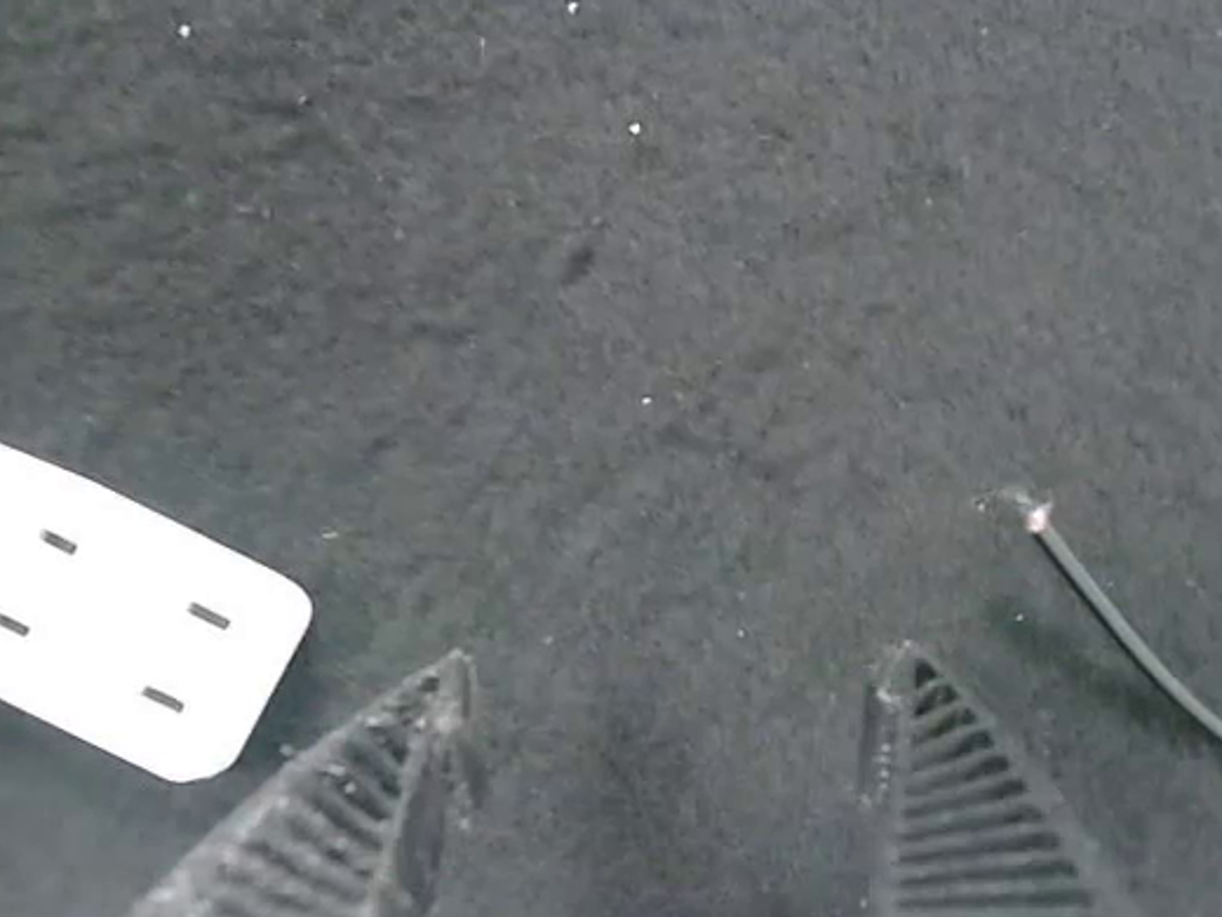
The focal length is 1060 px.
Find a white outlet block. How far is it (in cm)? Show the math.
Position in the image: (88, 607)
Opposite edges: (20, 706), (125, 496)
Span in pixels = sqrt((125 - 20)^2 + (706 - 496)^2) = 235 px
Actual span: about 3.0 cm
Distance from the camera = focal length * actual span / span in pixels = 1060 * 3.0 / 235 = 13.5 cm
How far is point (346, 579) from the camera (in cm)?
16.0
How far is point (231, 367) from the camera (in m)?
0.16
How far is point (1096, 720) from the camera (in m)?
0.18
